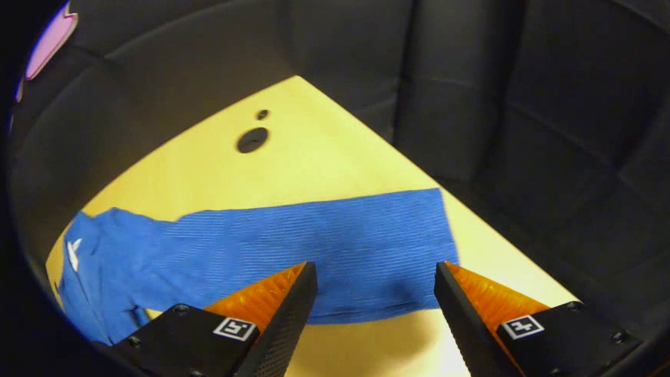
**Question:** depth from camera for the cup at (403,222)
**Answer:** Not found.

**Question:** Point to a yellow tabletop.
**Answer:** (301,155)

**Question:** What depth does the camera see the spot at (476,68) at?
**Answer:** 41.7 centimetres.

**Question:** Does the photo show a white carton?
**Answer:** No.

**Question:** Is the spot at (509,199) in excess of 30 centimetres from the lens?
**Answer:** Yes.

